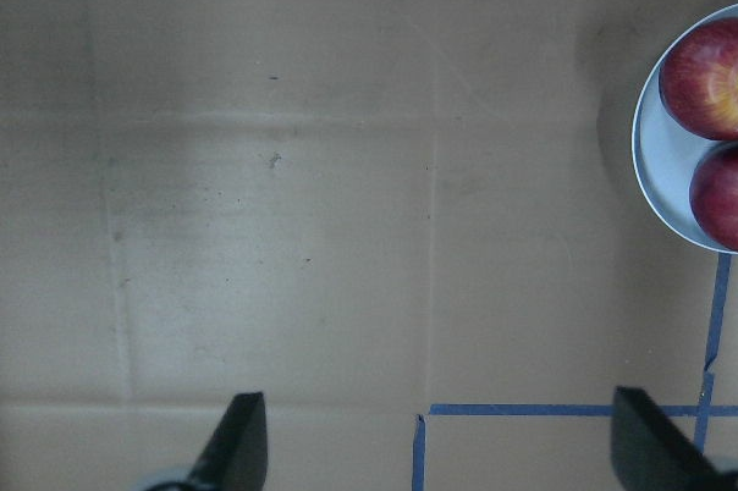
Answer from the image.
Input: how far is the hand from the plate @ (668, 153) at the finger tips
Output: 0.329 metres
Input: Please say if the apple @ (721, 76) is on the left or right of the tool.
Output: right
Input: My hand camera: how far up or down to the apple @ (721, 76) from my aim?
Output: 0.116 metres up
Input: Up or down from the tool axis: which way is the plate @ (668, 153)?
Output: up
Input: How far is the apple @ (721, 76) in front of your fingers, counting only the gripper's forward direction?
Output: 0.195 metres
